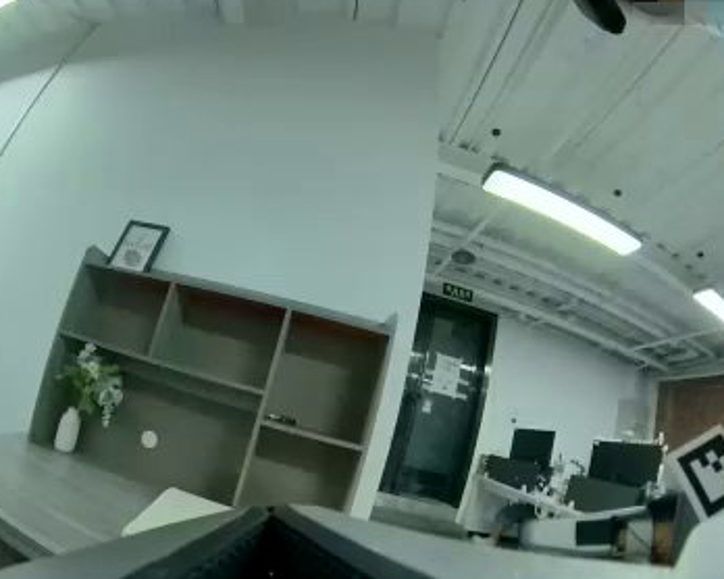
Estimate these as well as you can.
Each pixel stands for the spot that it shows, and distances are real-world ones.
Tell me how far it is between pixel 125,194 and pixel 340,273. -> 80.9 centimeters.
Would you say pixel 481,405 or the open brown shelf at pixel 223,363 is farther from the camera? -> Pixel 481,405.
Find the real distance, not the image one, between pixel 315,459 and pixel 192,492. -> 35.0 centimeters.
